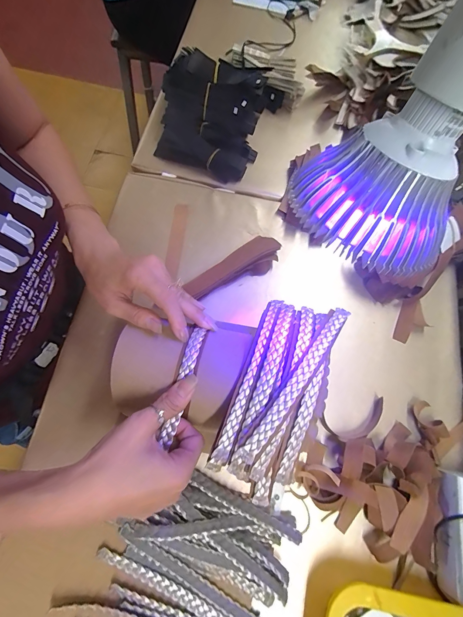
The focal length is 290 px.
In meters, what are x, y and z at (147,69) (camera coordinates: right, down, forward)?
(-0.328, -0.934, 1.133)

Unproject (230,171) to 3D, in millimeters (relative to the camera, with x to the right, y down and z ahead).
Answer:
(-2, -218, 459)

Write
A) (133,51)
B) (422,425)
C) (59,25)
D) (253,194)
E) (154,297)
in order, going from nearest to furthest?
(154,297), (422,425), (253,194), (133,51), (59,25)

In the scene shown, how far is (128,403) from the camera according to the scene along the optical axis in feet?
0.935

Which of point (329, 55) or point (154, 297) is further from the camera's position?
point (329, 55)

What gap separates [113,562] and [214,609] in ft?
0.373

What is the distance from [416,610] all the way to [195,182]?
57.9 centimetres

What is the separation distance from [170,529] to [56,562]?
5.12 inches

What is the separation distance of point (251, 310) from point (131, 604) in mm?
339

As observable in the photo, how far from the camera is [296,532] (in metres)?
0.314

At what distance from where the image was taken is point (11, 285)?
0.773 ft

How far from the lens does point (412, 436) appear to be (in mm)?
369

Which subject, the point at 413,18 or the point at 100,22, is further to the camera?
the point at 100,22

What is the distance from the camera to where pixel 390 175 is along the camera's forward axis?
13.1 centimetres

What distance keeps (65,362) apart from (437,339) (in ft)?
1.624

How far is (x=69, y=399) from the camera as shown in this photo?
0.360 meters

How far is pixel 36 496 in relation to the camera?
0.658 feet

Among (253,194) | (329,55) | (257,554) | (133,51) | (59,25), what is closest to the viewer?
(257,554)

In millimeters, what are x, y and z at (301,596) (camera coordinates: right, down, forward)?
(76, 314, 316)

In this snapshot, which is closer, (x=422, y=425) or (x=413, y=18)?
(x=422, y=425)

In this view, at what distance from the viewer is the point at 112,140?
1405mm

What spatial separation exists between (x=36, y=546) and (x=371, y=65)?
0.821 meters

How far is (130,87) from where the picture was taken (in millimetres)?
947
